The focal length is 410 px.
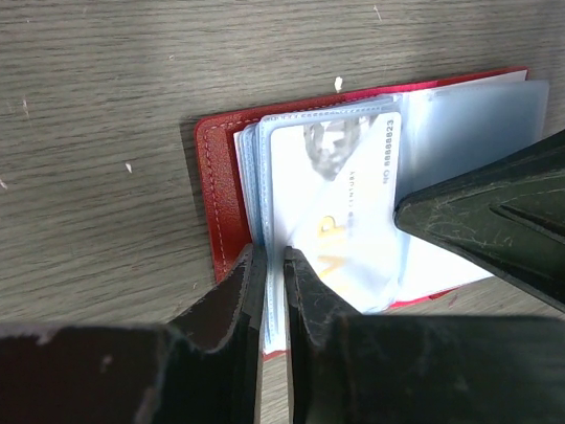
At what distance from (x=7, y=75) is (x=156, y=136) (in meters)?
0.042

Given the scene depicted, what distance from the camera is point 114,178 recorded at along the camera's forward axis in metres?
0.128

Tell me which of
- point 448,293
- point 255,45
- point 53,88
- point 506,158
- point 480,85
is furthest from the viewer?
point 448,293

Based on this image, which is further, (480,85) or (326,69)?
(480,85)

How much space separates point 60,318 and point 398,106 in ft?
0.466

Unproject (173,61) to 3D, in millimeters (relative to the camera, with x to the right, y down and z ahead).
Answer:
(-34, -46, 125)

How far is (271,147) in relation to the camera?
135 millimetres

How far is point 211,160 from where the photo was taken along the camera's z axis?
0.450 ft

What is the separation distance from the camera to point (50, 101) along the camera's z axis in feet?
0.375

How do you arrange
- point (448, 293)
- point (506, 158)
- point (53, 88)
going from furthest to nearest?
point (448, 293)
point (506, 158)
point (53, 88)

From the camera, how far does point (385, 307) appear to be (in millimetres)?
185

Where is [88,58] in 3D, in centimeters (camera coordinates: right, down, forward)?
(-5.5, -4.4, 11.5)

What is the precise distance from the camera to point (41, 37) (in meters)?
0.109

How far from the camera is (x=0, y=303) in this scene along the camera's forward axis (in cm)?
12.4

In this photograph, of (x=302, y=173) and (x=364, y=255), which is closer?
(x=302, y=173)

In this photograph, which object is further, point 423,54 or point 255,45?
point 423,54

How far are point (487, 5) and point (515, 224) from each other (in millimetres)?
95

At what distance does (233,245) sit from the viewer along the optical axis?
15.0 centimetres

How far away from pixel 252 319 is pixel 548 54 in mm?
202

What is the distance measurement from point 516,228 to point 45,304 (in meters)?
0.165

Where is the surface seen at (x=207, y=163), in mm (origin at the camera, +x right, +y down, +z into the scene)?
(-25, -16, 137)

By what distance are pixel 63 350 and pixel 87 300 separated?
115mm

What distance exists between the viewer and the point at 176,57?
125 millimetres
